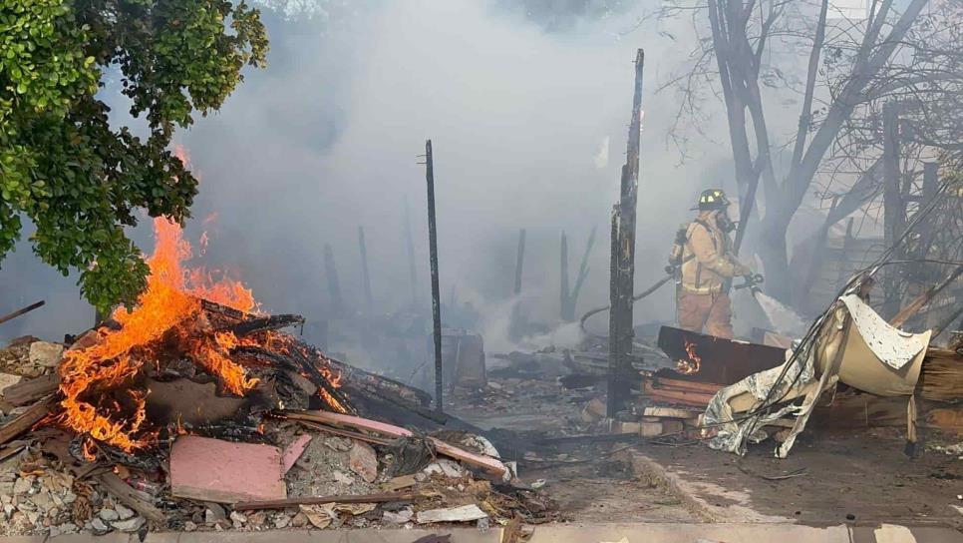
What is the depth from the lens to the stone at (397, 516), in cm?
664.8
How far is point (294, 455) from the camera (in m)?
7.11
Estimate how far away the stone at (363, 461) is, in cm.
721.5
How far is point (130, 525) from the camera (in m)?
6.32
